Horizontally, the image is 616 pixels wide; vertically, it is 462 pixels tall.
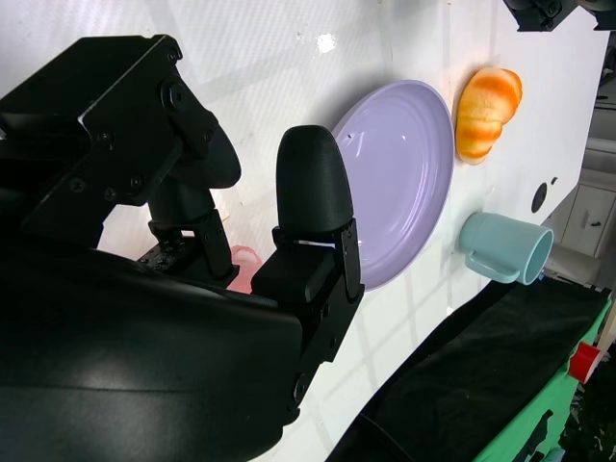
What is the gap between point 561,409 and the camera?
3.449ft

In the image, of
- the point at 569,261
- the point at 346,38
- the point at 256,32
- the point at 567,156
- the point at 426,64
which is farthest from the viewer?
the point at 569,261

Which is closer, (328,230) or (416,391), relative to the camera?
(328,230)

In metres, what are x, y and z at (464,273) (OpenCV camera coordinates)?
(0.234, 0.061, 0.577)

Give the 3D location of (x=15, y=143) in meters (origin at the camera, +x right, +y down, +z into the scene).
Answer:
(-0.060, -0.018, 0.077)

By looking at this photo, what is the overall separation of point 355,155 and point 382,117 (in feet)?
0.133

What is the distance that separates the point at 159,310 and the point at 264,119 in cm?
22.5

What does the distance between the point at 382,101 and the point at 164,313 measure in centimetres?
29.4

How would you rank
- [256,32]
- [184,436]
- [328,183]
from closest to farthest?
[184,436] → [328,183] → [256,32]

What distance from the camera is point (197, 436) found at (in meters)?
0.071

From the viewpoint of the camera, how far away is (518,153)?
1.829ft

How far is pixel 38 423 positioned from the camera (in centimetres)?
5.2

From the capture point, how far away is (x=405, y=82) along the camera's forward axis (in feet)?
1.004

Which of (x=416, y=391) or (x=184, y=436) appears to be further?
(x=416, y=391)

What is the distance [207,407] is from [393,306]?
0.419 m

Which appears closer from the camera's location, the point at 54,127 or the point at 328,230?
the point at 54,127

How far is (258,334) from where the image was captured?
0.080 metres

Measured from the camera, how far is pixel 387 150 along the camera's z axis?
1.159 ft

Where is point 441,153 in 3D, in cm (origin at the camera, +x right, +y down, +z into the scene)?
(13.5, -8.3, 39.1)

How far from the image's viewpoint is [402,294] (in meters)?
0.475

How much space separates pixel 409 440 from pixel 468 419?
134 millimetres

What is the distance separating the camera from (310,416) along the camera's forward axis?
1.422 ft

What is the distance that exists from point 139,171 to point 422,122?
1.077 ft
